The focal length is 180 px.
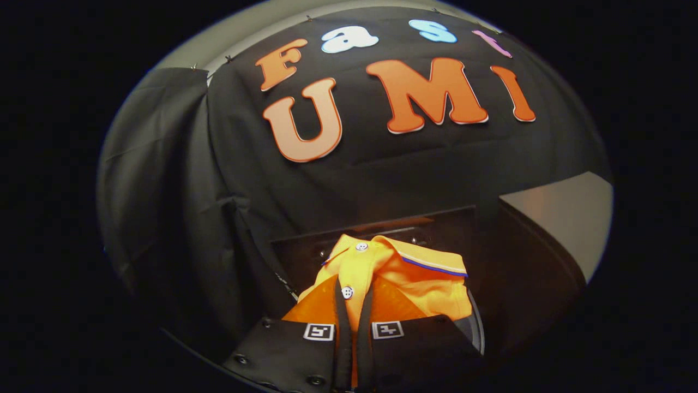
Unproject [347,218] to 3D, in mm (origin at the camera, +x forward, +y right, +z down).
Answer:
(638, -23, 59)

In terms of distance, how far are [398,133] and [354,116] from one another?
148 millimetres

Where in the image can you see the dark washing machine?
[435,230]

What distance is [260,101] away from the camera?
0.536m

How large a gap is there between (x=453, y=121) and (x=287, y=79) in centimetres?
61.6

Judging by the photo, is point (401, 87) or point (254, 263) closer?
point (401, 87)

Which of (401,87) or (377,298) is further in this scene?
(401,87)

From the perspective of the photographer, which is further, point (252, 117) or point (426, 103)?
point (252, 117)

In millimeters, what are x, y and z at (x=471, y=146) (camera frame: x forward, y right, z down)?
(442, 367, -206)

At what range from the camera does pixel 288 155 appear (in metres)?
0.598

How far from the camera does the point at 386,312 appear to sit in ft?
0.273

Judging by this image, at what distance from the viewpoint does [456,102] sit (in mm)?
399

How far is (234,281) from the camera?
21.67 inches

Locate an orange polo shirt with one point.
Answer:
(392, 273)

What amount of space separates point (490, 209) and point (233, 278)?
1.031 m

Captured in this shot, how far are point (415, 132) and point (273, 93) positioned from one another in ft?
1.824

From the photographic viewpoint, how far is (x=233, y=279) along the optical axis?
54.9 cm

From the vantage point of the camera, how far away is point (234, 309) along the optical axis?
0.501 m

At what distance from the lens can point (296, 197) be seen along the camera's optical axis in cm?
65.9
